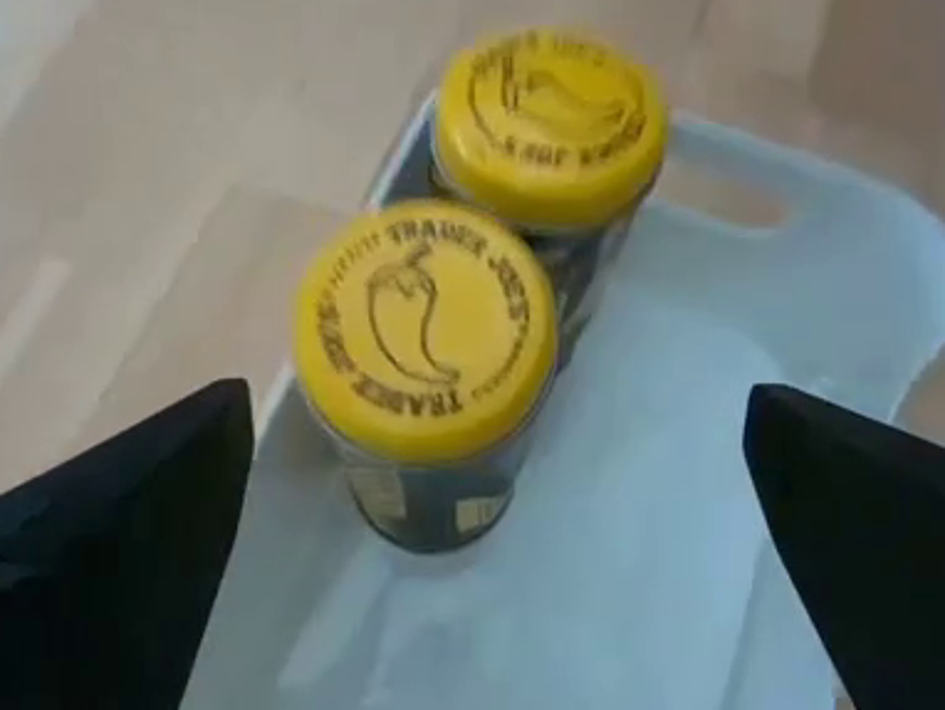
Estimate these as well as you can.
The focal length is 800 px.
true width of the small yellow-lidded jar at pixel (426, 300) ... 44 mm
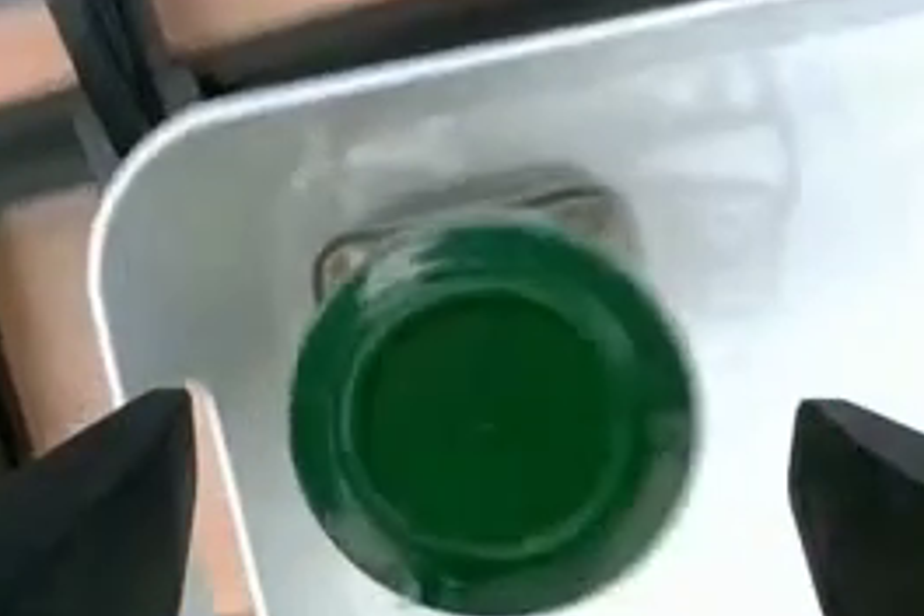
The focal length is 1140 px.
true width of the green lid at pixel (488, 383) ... 44 mm
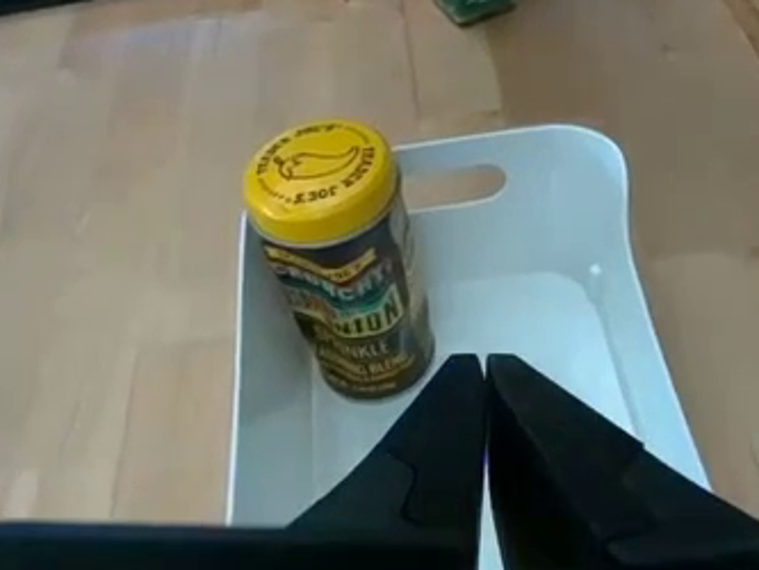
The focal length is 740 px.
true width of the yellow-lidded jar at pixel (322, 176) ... 45 mm
